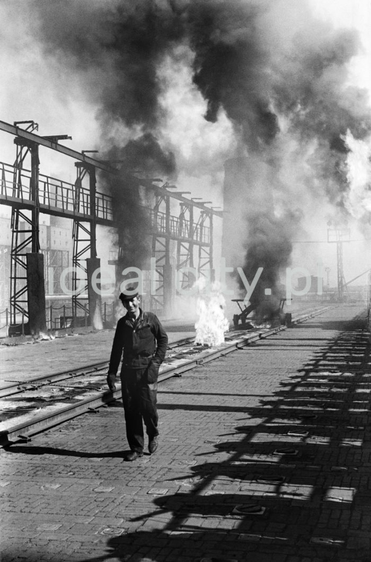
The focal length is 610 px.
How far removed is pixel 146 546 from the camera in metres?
4.29

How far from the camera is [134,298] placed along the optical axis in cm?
678

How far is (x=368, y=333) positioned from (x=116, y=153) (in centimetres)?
1519

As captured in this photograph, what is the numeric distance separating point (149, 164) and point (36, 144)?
8.52 m

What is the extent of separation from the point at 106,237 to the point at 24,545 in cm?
3797

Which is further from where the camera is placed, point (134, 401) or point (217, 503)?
point (134, 401)

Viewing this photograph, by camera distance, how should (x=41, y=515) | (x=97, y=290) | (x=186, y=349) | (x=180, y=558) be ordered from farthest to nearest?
1. (x=97, y=290)
2. (x=186, y=349)
3. (x=41, y=515)
4. (x=180, y=558)

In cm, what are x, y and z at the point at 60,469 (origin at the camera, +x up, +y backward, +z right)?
(-196, -638, -130)

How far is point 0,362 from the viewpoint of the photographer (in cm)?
1719

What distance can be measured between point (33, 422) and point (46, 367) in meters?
7.67

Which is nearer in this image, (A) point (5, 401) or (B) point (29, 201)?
(A) point (5, 401)

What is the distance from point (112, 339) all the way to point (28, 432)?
16859mm

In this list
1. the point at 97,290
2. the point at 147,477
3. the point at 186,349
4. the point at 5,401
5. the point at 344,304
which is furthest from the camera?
the point at 344,304

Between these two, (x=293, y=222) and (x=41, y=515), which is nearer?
(x=41, y=515)

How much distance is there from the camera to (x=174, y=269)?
142 feet

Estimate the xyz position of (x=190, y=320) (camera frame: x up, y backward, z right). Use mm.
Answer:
(-2452, -37812, 311)

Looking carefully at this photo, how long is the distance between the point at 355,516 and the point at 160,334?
2.84 meters

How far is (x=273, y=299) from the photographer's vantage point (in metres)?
31.3

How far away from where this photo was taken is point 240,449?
701cm

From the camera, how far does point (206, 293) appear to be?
24859 mm

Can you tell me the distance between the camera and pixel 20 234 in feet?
230

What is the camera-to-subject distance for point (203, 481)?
581 cm

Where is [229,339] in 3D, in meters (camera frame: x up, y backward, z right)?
(-2.23, -23.20, 1.65)
